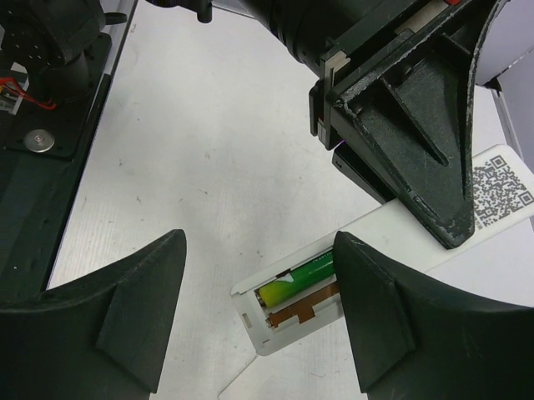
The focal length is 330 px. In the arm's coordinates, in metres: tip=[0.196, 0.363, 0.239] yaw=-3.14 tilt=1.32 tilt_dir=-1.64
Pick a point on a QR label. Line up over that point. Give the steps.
QR label: pixel (501, 195)
Spot straight below the gripper: (196, 306)
Error right in the image ≈ 0.099 m
Error up in the image ≈ 0.017 m
Image right, in the arm's axes = (cos(yaw), sin(yaw)) = (cos(-3.14), sin(-3.14)) = (-1.000, -0.002)
Image up, in the arm's axes = (-sin(yaw), cos(yaw)) = (0.002, -1.000)
Move = error right × image right + error up × image up = 0.099 × (-1.000, -0.002) + 0.017 × (0.002, -1.000) = (-0.099, -0.017) m
Goal = tip + move = (0.196, 0.363) + (-0.099, -0.017) = (0.097, 0.346) m
Length of the move = √((-0.099)² + (-0.017)²) = 0.100 m
Lined up already (within 0.02 m)? 0.100 ≥ 0.02, so no
